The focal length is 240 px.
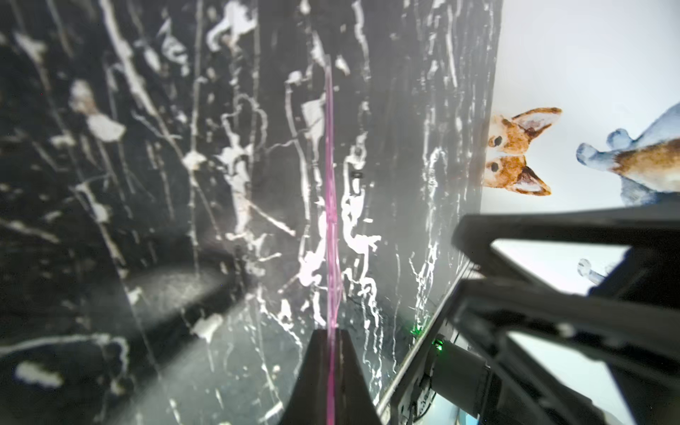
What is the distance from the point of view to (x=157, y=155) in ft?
0.245

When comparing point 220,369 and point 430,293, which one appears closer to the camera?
point 220,369

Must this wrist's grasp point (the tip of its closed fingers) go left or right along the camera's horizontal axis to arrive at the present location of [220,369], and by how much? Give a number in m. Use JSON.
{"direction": "left", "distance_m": 0.048}

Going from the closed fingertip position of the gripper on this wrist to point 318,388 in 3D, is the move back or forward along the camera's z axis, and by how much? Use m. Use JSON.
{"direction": "back", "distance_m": 0.032}

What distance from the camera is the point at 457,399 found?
307 millimetres

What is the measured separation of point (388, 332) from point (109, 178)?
0.759ft

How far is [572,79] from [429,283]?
0.381 m

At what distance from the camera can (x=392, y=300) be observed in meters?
0.221

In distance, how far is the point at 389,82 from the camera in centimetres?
16.4

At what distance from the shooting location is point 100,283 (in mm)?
69

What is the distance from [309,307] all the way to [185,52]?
12.3 centimetres

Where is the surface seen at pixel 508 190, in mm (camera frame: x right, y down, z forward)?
(346, -32, 465)

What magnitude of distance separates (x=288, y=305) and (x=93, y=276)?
7.9 centimetres

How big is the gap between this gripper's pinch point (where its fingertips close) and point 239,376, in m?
0.050

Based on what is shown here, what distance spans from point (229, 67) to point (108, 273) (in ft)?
0.243

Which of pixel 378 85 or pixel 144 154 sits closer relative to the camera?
pixel 144 154

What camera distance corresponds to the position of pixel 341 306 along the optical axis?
0.530ft

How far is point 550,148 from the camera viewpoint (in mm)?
409

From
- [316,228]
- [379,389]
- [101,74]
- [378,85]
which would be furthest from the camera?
[379,389]

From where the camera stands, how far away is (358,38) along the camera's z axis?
135mm

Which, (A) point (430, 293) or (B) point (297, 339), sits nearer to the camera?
(B) point (297, 339)

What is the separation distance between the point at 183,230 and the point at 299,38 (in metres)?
0.090

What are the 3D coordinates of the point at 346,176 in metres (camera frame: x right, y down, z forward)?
(0.009, -0.018, 0.145)

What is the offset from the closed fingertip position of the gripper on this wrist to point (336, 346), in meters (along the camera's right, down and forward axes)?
(0.002, -0.005, -0.013)

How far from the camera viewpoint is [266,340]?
0.118 meters

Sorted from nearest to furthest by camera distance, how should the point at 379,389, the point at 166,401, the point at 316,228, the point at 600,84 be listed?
1. the point at 166,401
2. the point at 316,228
3. the point at 379,389
4. the point at 600,84

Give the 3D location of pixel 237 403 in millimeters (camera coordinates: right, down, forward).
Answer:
(-44, 86, 111)
